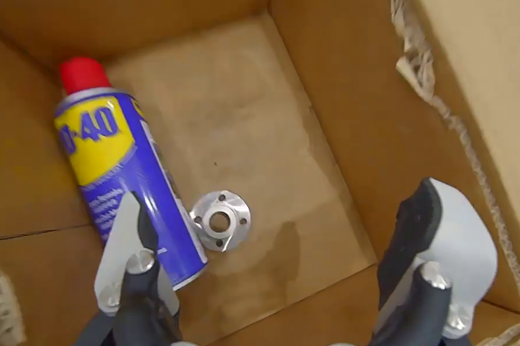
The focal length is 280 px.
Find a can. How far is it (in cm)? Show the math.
Pixel: (110, 146)
Edges: (82, 193), (160, 158)
Size in the image = √((160 - 82)² + (193 - 158)²) = 85 px
Real size ≈ 6.0 cm
Distance from the camera = focal length · real size / size in the image = 280 · 6.0 / 85 = 19.8 cm
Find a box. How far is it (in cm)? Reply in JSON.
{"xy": [259, 22], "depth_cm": 28.8}
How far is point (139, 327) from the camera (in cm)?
6.9
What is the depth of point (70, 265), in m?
0.163
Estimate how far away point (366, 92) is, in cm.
20.0
